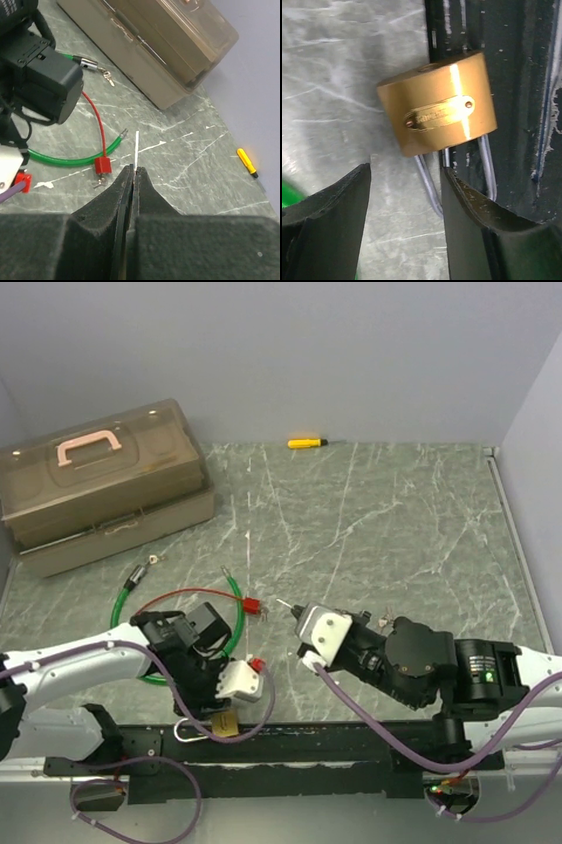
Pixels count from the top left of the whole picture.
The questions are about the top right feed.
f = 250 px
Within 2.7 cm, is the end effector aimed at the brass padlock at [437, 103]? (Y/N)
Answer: N.
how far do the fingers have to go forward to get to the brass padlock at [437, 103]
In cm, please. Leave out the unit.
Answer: 1.6
